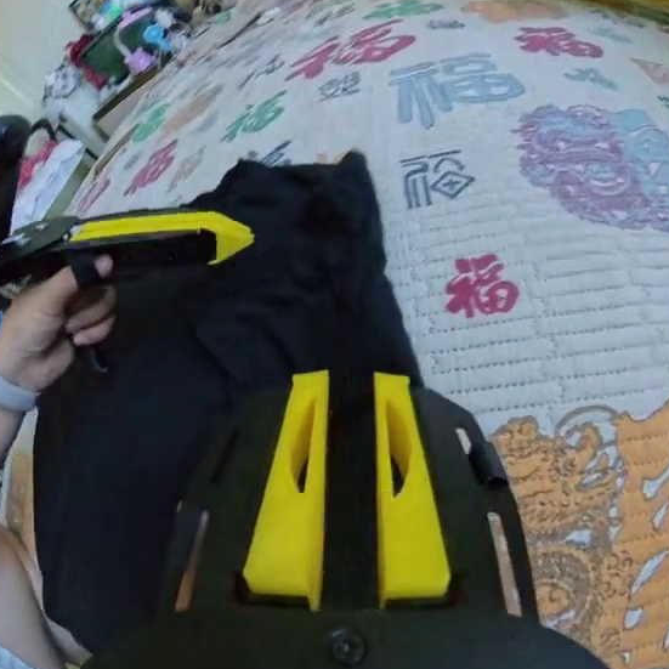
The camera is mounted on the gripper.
Prompt: Let me know the depth of the spot at [415, 202]. (in inches) No need to be exact.
Response: 9 inches.

Prompt: The spot at [622, 250] is how far from the camera? (in inches) No need to be exact.
Response: 6 inches.

Prompt: What depth does the camera see the spot at [402, 267] at? (in inches) No need to be exact.
Response: 8 inches.

Prompt: In this image, is the spot at [565, 395] over 9 inches away from the camera?
Response: No.

Prompt: Between the spot at [402, 267] and the spot at [502, 396], what's the distance? (in inches) No need to be exact.
Response: 4 inches.

Prompt: Tell me the distance between the spot at [645, 452] and the spot at [415, 202]. (in inches) No need to be exact.
Response: 8 inches.

